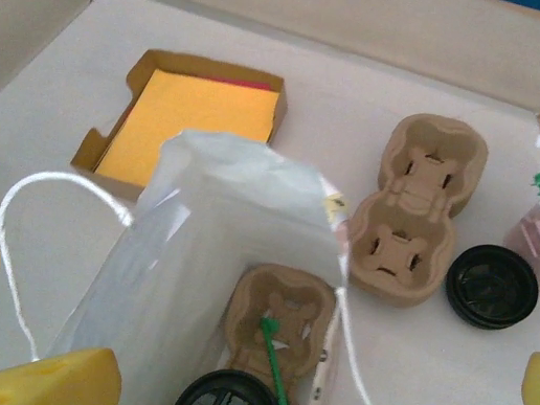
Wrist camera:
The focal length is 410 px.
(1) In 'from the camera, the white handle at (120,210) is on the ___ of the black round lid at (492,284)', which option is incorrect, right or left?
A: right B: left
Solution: A
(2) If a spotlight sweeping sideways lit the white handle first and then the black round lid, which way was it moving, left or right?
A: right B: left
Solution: A
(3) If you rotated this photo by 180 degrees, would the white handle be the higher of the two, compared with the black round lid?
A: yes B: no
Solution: B
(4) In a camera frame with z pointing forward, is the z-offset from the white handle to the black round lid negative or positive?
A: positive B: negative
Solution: A
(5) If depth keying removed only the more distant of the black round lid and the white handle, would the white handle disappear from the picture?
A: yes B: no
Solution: B
